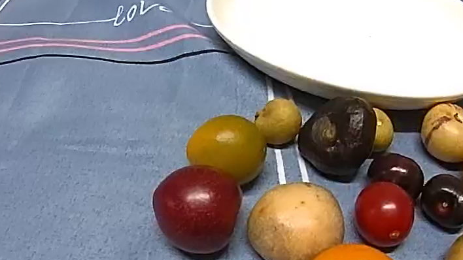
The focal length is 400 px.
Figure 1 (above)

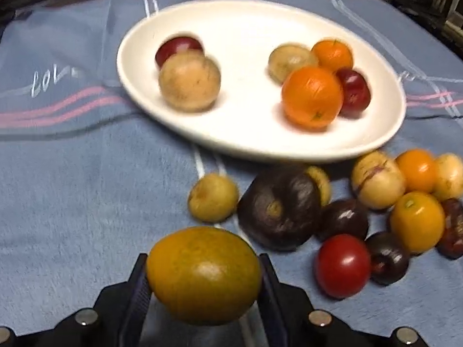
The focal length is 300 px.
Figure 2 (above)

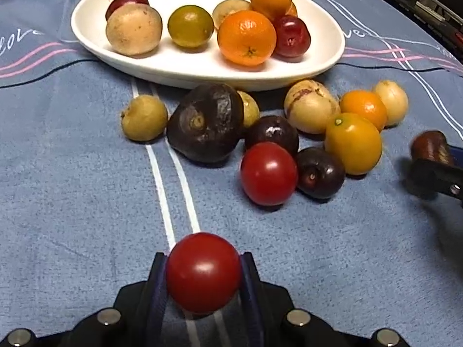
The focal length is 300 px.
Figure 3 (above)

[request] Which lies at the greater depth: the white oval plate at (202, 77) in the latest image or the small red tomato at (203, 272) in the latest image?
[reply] That would be the white oval plate.
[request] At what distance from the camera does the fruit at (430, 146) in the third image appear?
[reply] 15.5 cm, roughly.
